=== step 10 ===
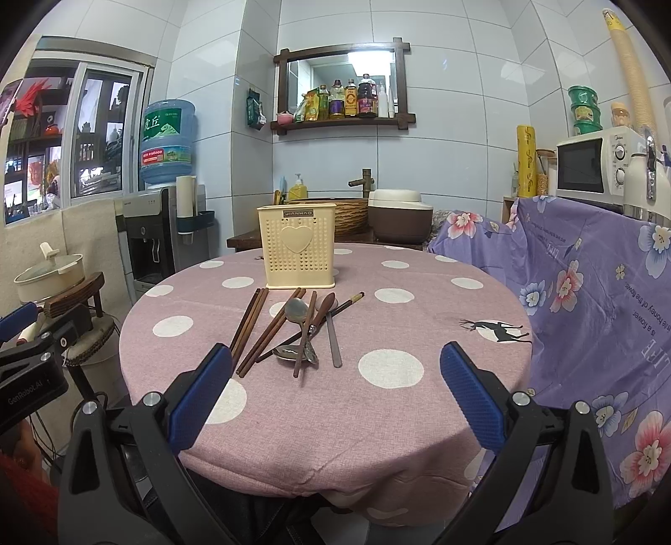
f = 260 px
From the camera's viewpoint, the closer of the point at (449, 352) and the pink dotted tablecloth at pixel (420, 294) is the point at (449, 352).
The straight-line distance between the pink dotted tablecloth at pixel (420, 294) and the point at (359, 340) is 0.19 metres.
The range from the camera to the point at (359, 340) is 0.32 metres.
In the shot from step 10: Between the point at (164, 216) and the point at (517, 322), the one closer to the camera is the point at (517, 322).
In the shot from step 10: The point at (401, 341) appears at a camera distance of 0.31 metres.
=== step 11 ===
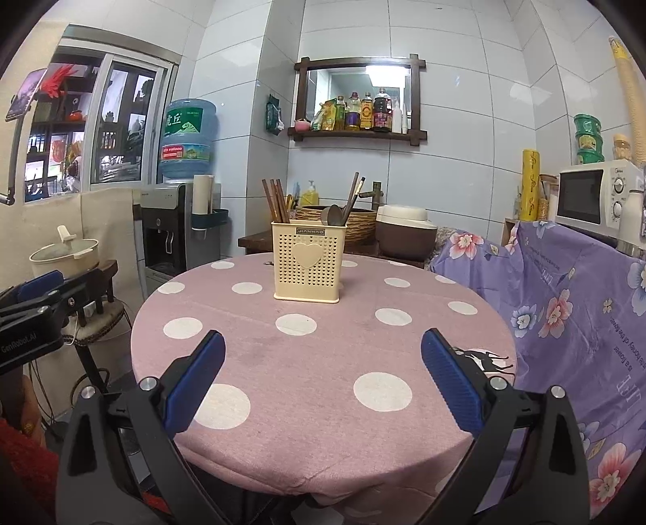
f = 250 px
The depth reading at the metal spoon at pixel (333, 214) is 0.49 metres.
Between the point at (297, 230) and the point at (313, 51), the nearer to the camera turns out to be the point at (297, 230).
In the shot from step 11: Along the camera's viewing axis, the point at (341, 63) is 1.10 metres out.
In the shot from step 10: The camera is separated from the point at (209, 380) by 0.08 metres.
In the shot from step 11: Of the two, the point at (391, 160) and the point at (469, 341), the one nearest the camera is the point at (469, 341).
